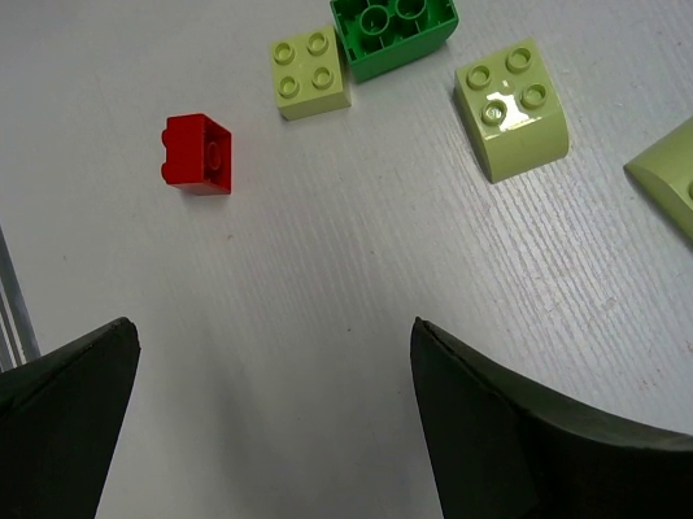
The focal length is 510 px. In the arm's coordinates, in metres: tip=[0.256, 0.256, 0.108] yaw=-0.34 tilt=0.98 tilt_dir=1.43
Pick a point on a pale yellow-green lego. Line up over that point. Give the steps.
Pale yellow-green lego: pixel (506, 97)
Spot straight below the gripper: (337, 323)
Offset right in the image ≈ 0.074 m
Offset up in the image ≈ 0.092 m
Image right, in the arm's axes = (cos(yaw), sin(yaw)) = (cos(-0.34), sin(-0.34)) = (0.943, -0.333)
Image up, in the arm's axes = (-sin(yaw), cos(yaw)) = (0.333, 0.943)
Move = offset right × image right + offset up × image up = 0.074 × (0.943, -0.333) + 0.092 × (0.333, 0.943) = (0.100, 0.062) m
Goal = tip + move = (0.256, 0.256) + (0.100, 0.062) = (0.356, 0.318) m
Distance to move = √(0.100² + 0.062²) = 0.118 m
Lined up to begin with (within 0.02 m)? 0.118 ≥ 0.02, so no
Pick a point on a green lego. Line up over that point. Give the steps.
Green lego: pixel (400, 17)
Spot straight below the gripper: (337, 323)
Offset right in the image ≈ 0.032 m
Offset up in the image ≈ 0.130 m
Image right, in the arm's axes = (cos(yaw), sin(yaw)) = (cos(-0.34), sin(-0.34)) = (0.943, -0.333)
Image up, in the arm's axes = (-sin(yaw), cos(yaw)) = (0.333, 0.943)
Move = offset right × image right + offset up × image up = 0.032 × (0.943, -0.333) + 0.130 × (0.333, 0.943) = (0.073, 0.112) m
Goal = tip + move = (0.256, 0.256) + (0.073, 0.112) = (0.329, 0.368) m
Distance to move = √(0.073² + 0.112²) = 0.134 m
Lined up to begin with (within 0.02 m)? 0.134 ≥ 0.02, so no
